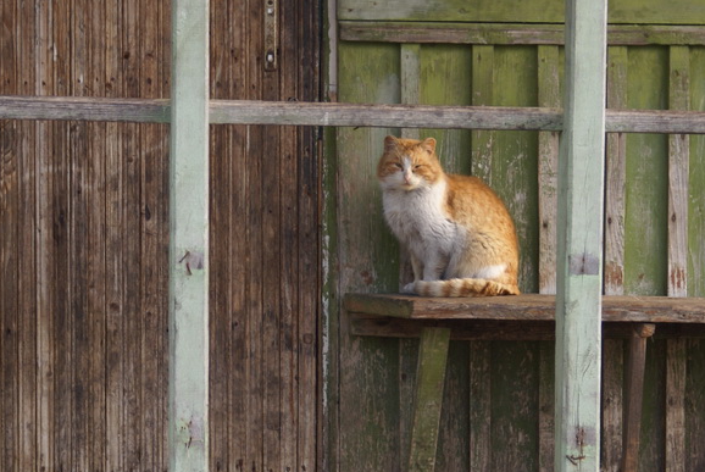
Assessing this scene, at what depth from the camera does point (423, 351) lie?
506 centimetres

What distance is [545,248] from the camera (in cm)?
533

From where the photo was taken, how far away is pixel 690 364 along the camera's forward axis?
5407 mm

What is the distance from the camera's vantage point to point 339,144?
17.4 feet

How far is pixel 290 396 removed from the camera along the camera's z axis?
17.7 ft

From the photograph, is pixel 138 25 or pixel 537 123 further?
pixel 138 25

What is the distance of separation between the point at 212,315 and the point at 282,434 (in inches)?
21.3

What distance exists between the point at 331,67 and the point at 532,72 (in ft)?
2.56

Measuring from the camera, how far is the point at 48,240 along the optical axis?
209 inches

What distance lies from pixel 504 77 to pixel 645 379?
4.36 ft

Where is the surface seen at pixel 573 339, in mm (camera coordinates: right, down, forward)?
(596, 280, 3674)

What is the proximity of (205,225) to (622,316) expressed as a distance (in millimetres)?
1830

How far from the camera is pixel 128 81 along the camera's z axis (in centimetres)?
529

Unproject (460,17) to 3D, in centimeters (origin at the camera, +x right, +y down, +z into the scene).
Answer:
(42, -84, 526)

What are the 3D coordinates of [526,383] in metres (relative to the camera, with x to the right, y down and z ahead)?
(0.69, 0.58, 5.40)

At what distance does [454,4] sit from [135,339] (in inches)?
70.1

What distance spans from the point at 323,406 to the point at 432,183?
103 cm

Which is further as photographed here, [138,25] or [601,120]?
[138,25]

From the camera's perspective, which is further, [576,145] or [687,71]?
[687,71]

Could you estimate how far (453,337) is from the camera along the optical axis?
520 centimetres

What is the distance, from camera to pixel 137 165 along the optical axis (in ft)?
17.5
